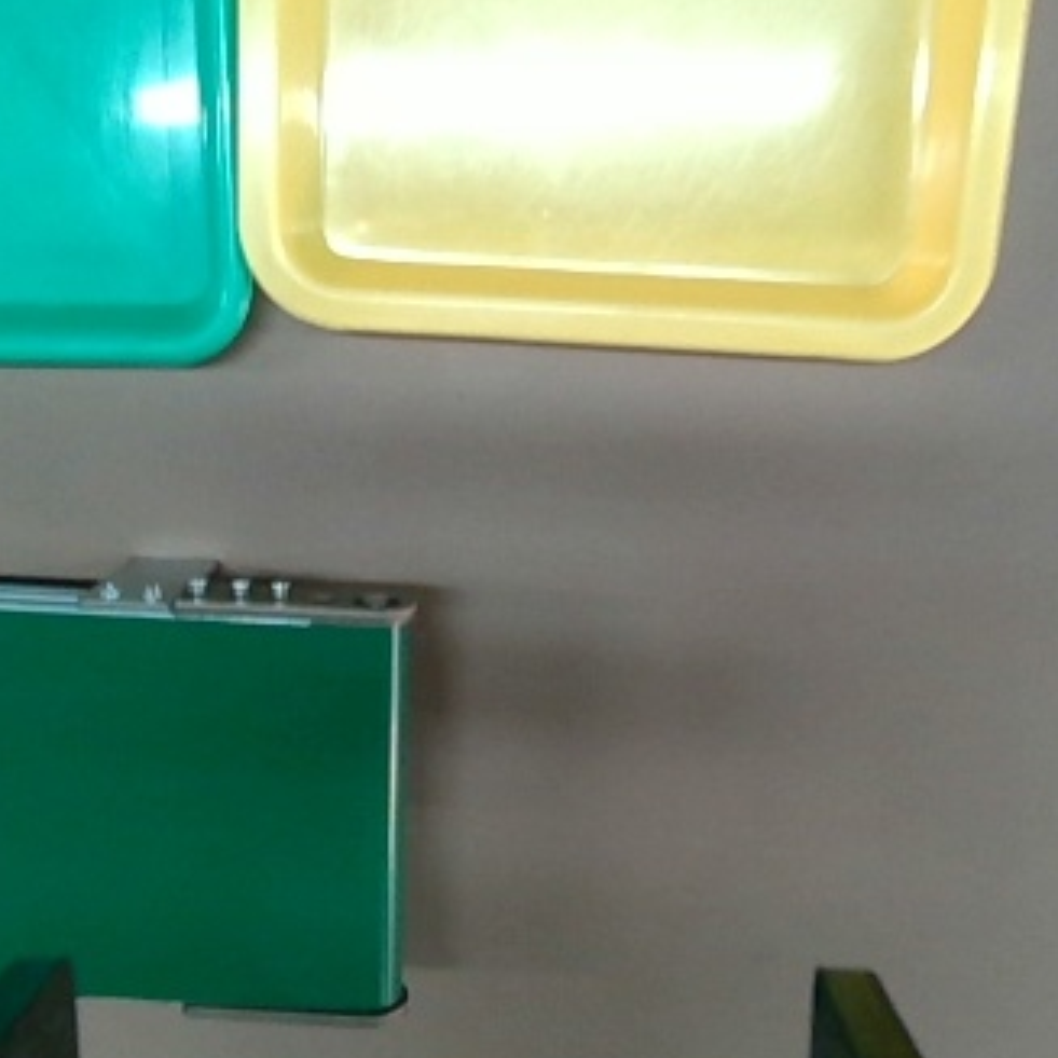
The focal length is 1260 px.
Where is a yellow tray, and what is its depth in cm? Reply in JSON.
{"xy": [635, 50], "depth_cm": 44.7}
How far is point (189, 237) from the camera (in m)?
0.466
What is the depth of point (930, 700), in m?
0.502
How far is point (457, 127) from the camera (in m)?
0.456
